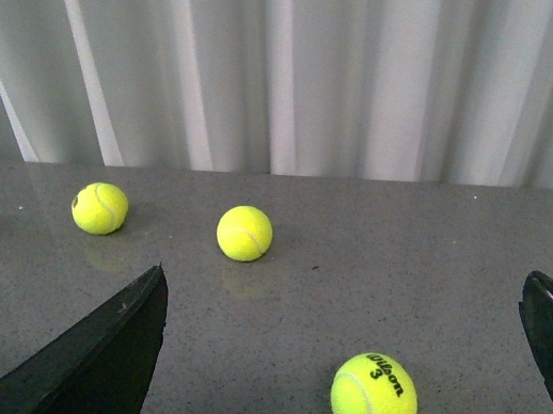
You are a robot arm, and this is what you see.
Query: How far to the side of the end effector does the ball at (x=374, y=403) lie?
Result: Right by 4.5cm.
Query: Would a 30cm advance of the TCP along its approach vector fall short of the ball at (x=374, y=403)?
Result: No.
Query: In the wrist-mounted camera's frame, is an up or a down shift needed to point at the ball at (x=374, y=403)?
Result: Down.
